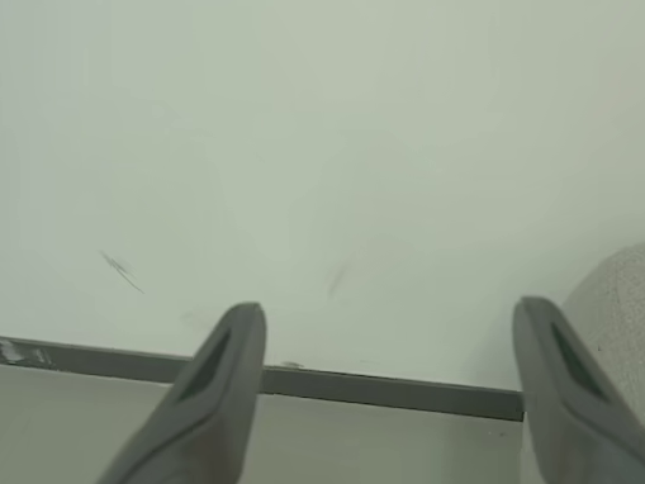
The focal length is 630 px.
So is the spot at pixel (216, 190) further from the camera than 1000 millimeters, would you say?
Nope

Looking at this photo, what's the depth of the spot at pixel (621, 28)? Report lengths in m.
0.441 meters

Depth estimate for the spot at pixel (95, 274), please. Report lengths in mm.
706 millimeters

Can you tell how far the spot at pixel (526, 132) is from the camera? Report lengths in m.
0.500 meters

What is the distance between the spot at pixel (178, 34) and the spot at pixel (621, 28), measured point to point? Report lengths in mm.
339 millimeters

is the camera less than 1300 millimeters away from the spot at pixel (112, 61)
Yep

